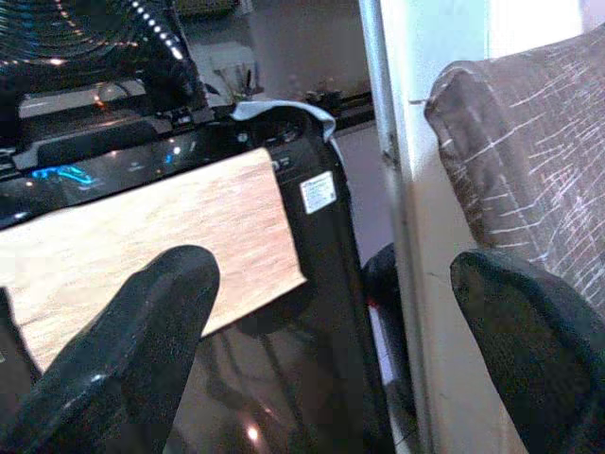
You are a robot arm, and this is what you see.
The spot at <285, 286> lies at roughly 46 centimetres from the camera.
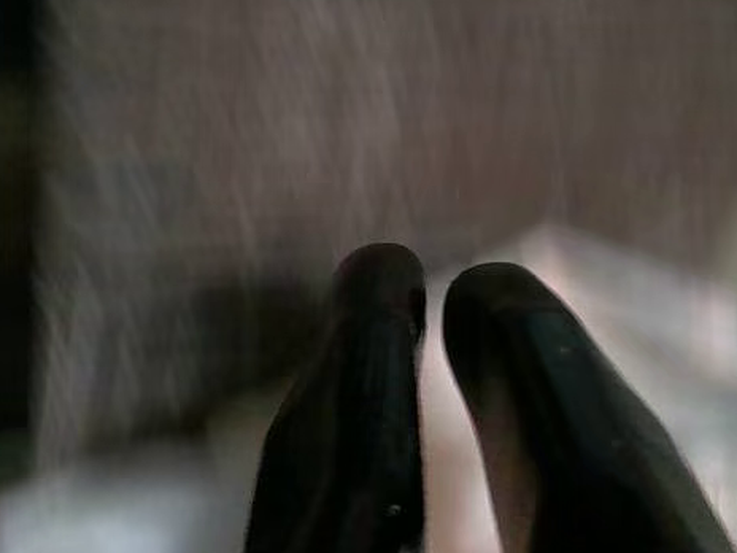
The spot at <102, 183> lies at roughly 18 centimetres from the camera.
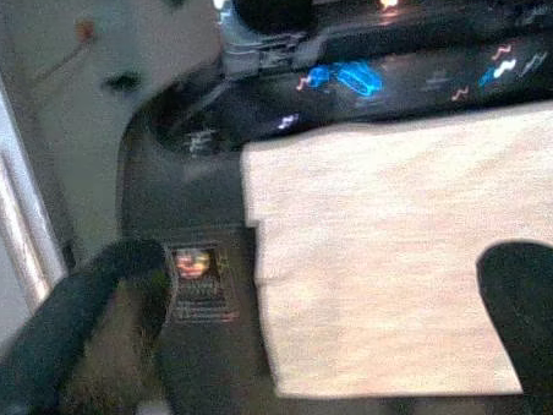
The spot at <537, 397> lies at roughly 8 centimetres from the camera.
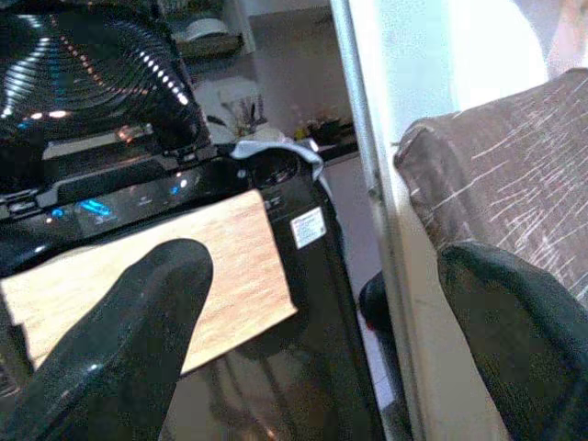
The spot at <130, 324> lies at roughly 6 centimetres from the camera.
